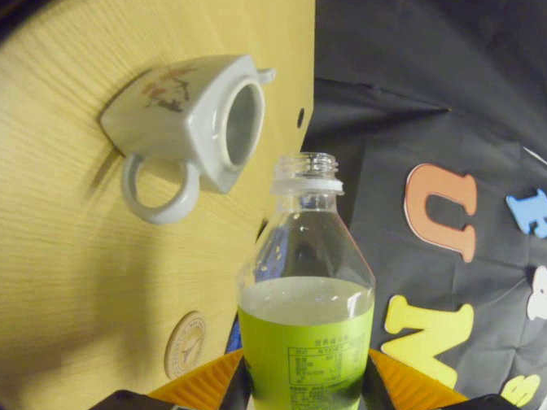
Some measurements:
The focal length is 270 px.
Euclidean pixel (407,78)–pixel (360,273) (cm): 98.9
closer: pixel (360,273) or pixel (428,102): pixel (360,273)
pixel (103,141) z distance from camera (cm): 14.1
